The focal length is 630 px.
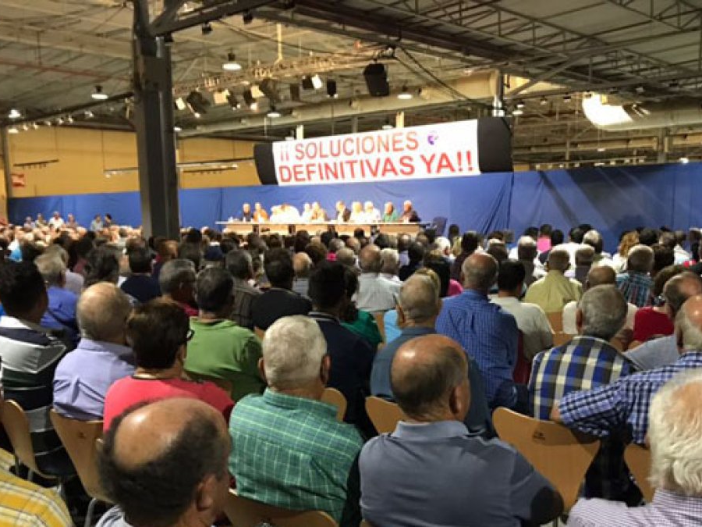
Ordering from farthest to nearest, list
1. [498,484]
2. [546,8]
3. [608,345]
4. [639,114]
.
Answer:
[639,114]
[546,8]
[608,345]
[498,484]

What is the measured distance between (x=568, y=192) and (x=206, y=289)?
35.0ft

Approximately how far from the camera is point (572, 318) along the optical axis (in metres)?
4.34

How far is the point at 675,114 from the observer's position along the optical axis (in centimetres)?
1393

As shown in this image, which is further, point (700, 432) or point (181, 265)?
point (181, 265)

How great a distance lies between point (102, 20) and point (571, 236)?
29.2 ft

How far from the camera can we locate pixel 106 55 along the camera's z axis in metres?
13.7

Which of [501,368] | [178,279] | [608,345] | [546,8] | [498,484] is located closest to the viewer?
[498,484]

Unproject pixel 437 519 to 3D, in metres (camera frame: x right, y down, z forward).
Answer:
(0.23, 0.68, 1.66)

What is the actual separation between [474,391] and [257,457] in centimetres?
96

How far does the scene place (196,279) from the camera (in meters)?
3.54

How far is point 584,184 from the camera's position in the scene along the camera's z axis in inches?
487

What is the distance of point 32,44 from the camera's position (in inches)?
521

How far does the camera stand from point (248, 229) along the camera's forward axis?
1572 cm

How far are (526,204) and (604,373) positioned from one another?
11.1 metres

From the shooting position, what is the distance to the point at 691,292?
10.6ft

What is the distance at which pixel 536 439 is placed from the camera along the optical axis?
2375 mm

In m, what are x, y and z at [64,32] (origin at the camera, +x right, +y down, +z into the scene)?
(-5.45, -4.40, 12.36)

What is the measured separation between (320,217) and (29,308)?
1138 centimetres

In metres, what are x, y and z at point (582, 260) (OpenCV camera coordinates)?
(2.21, -0.03, 5.94)

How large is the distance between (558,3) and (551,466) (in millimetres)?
8575

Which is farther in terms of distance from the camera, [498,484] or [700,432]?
[498,484]

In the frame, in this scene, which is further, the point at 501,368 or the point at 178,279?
the point at 178,279
